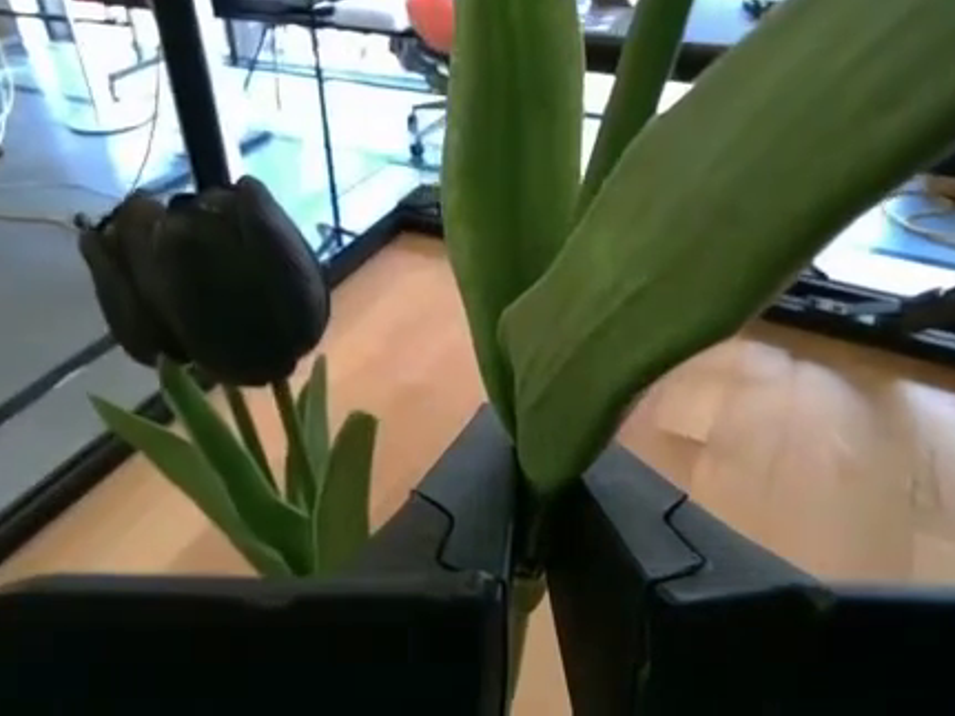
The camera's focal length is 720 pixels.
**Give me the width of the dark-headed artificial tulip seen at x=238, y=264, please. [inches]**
1.3 inches

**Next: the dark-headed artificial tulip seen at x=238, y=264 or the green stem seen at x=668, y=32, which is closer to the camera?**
The green stem

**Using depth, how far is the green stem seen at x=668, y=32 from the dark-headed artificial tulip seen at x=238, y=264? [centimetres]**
9.8 centimetres

